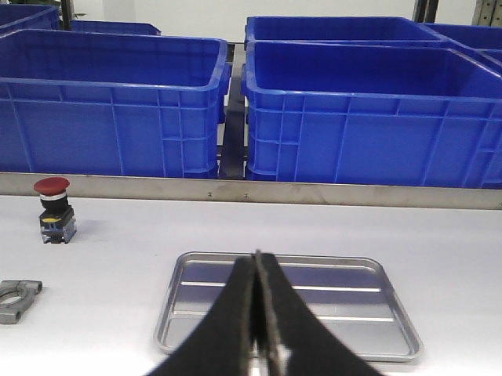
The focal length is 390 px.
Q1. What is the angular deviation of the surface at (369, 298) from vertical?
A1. 88°.

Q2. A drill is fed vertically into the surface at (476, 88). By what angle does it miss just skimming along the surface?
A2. 3°.

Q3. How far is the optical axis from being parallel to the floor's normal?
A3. 65°.

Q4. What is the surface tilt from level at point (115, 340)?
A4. 0°.

